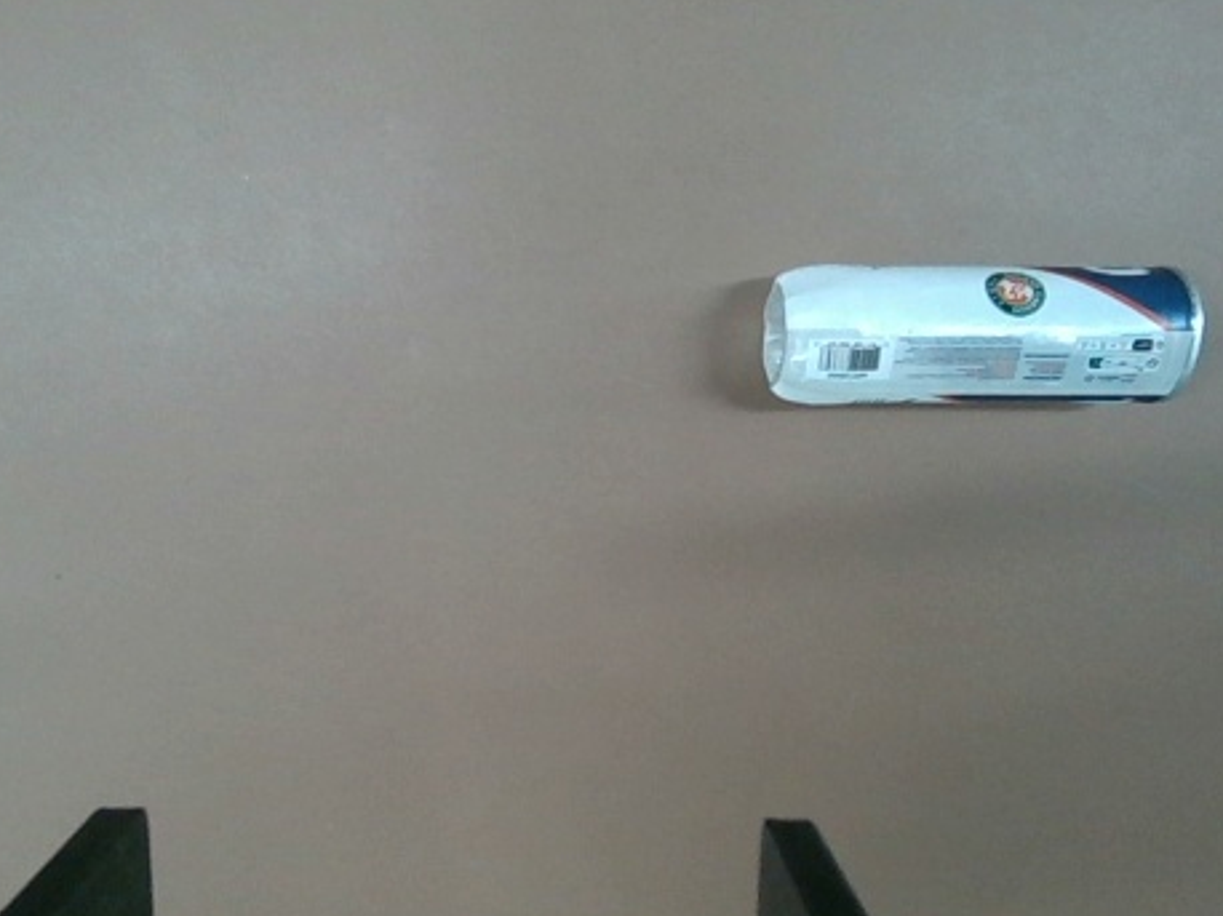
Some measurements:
The can is roughly 0.068m across.
The distance from the camera to the can is 0.529m.
